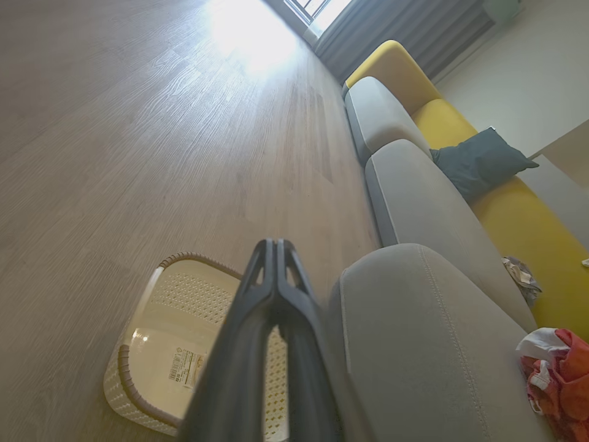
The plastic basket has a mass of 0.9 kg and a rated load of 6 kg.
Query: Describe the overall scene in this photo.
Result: A tilted indoor view shows a grey and yellow sofa running along a wood-look floor toward a bright window with a grey curtain. A cream plastic basket sits on the floor, while a dark cushion and a red and white crumpled item lie on the sofa. A dark gripper points into the scene from the bottom.
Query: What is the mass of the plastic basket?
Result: 0.9 kg
Query: How far into the scene is the dark cushion near (479, 162), counting from the camera? Use feet. Leave out the unit.
Result: 5.5
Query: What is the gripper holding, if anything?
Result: Nothing; its jaws look empty
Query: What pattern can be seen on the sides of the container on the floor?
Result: Its sides are covered with rows of small holes.
